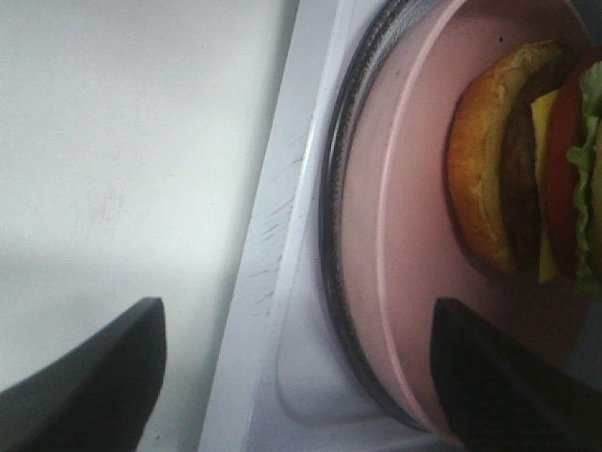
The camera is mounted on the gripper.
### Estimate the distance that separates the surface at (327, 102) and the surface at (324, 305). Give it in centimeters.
8.2

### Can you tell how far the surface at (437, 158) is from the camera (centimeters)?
21.4

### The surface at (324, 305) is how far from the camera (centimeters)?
19.5

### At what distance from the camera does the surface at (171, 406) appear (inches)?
8.2

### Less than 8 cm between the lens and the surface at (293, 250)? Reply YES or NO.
NO

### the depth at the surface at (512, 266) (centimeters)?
21.6

